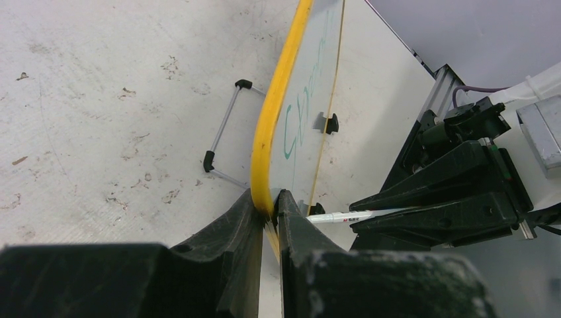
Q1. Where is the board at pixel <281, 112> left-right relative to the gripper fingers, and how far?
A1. Roughly 0.006m to the right for the board.

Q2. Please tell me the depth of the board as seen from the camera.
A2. 0.114m from the camera.

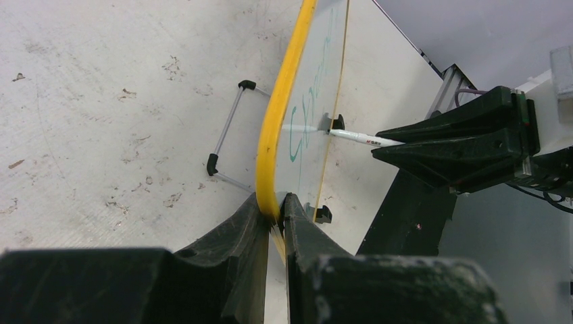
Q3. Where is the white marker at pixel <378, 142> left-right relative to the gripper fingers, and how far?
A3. Roughly 0.100m to the right for the white marker at pixel <378, 142>.

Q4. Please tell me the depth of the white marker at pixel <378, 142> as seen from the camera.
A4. 0.300m from the camera.

